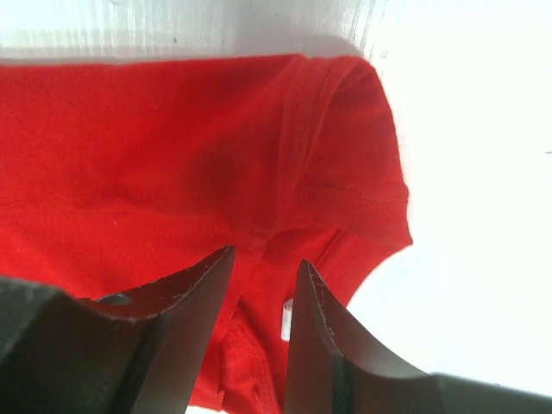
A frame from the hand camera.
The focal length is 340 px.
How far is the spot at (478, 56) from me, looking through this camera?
Approximately 12.3 centimeters.
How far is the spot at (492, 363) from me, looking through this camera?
Approximately 24.0 centimeters.
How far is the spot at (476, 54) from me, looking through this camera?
Approximately 12.3 centimeters.
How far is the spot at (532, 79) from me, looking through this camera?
Approximately 12.8 centimeters.
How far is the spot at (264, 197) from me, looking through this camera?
Approximately 14.5 centimeters.
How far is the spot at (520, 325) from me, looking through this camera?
Approximately 21.5 centimeters.
